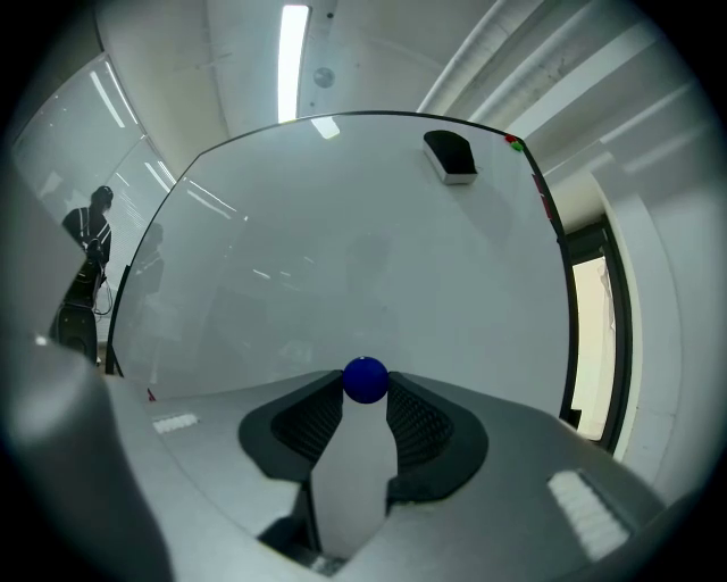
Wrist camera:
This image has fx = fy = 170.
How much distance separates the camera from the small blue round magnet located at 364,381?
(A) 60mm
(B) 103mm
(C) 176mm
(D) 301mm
(B)
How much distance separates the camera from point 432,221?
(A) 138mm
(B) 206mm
(B)
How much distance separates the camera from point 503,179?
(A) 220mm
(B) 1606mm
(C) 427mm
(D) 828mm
(A)
